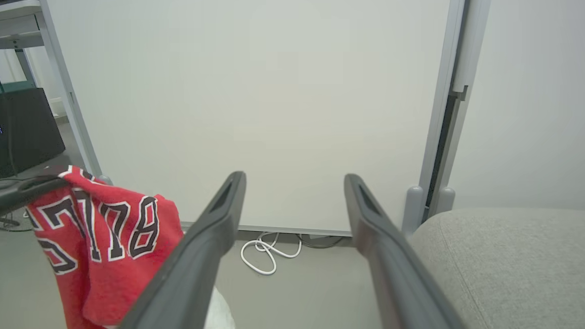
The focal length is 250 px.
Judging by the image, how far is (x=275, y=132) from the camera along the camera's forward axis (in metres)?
0.660

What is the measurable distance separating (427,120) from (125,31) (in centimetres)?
77.3

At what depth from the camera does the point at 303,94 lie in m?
0.609

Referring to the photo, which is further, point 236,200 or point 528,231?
point 528,231

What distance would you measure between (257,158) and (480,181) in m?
0.598

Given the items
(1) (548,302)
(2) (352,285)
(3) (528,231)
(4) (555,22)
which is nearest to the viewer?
(1) (548,302)

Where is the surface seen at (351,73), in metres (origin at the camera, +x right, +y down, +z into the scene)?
(0.136, -0.210, 0.573)

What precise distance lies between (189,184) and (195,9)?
479mm

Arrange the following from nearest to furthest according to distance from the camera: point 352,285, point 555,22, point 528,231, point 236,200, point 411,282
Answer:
point 411,282 → point 236,200 → point 528,231 → point 555,22 → point 352,285

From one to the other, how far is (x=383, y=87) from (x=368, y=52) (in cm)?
8.8

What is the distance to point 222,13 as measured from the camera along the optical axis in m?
0.561

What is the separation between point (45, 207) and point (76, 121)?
75.4 centimetres

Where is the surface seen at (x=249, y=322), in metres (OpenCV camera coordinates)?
(-0.105, 0.383, 0.591)

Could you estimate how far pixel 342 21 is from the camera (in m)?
0.532

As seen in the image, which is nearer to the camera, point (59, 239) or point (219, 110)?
point (59, 239)

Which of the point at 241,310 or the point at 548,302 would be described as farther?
the point at 241,310

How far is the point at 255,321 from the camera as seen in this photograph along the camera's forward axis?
593mm

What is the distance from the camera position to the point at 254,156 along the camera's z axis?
0.698 meters

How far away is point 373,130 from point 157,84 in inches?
22.54

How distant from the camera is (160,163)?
75.7 cm

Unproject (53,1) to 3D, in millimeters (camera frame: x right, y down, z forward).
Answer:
(-609, -415, 603)

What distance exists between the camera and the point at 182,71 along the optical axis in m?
0.629

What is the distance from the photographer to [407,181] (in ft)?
2.174
